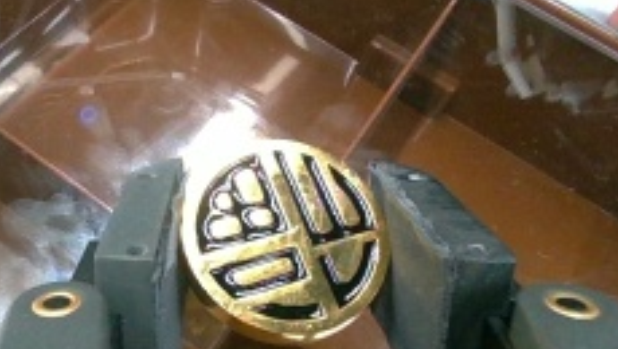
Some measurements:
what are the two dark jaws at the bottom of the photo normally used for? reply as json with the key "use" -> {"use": "gripping and holding objects"}
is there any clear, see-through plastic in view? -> yes, there is
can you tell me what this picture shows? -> a round gold piece with black recessed patterns sits between two dark gripper jaws, with clear plastic and a brown surface behind it.
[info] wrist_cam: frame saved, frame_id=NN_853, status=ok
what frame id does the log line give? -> the frame id is NN_853.
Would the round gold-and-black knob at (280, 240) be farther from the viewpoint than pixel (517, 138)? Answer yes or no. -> No
